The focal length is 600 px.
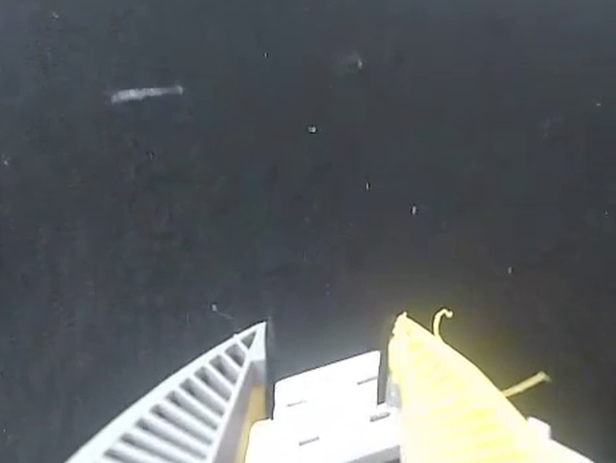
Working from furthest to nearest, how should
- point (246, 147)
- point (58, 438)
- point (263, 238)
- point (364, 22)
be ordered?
point (364, 22)
point (246, 147)
point (263, 238)
point (58, 438)

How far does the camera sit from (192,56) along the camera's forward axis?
307mm

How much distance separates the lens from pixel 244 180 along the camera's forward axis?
0.260 meters

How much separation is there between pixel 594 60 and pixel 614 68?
11 mm

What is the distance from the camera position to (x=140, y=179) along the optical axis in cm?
25.7

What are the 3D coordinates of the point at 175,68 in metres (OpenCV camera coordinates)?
(-0.065, -0.080, 0.301)

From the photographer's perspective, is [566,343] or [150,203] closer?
[566,343]

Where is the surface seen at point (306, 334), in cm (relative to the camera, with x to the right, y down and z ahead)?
(-0.1, 3.7, 21.8)

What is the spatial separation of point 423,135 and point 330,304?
10.1 centimetres

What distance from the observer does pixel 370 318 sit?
222mm

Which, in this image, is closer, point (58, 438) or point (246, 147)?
point (58, 438)

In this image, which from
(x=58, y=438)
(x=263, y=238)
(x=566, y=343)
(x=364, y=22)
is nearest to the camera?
(x=58, y=438)

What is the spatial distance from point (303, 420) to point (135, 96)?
180mm

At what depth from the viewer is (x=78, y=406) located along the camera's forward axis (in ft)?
0.658

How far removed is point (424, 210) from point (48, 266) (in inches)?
5.86

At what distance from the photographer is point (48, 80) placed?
0.957ft

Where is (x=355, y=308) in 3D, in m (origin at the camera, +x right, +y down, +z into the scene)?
(0.018, 0.029, 0.225)

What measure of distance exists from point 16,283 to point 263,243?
0.297 ft

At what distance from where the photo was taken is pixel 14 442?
0.193m

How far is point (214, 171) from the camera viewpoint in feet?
0.860

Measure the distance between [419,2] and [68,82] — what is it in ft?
0.633

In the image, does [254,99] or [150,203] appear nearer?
[150,203]

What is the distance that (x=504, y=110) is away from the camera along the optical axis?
0.291 m
